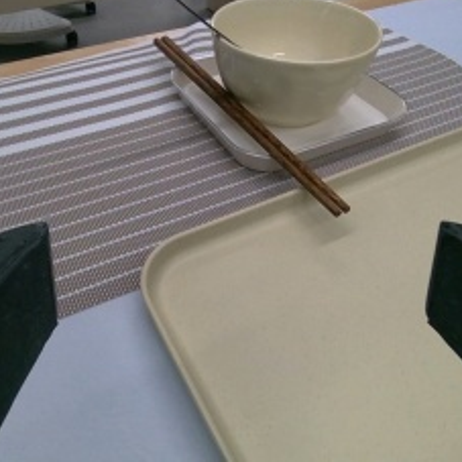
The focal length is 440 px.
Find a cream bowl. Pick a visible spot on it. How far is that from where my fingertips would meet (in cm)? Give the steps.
Where the fingertips would meet: at (233, 247), depth ≈ 11.4 cm
Cream bowl: at (314, 39), depth ≈ 36.2 cm
Forward = object depth - fingertip depth = 36.2 - 11.4 = 24.8 cm
Right of the fingertips ≈ 8.7 cm
Down from the fingertips ≈ -15.4 cm
Distance = √(forward² + right² + down²) = √(24.8² + 8.7² + (-15.4)²) = 30.5 cm
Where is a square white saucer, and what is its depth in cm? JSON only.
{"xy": [361, 121], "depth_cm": 34.3}
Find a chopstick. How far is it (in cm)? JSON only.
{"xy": [222, 98], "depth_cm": 32.5}
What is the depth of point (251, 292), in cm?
23.2
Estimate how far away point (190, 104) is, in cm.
34.8
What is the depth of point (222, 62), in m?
0.308
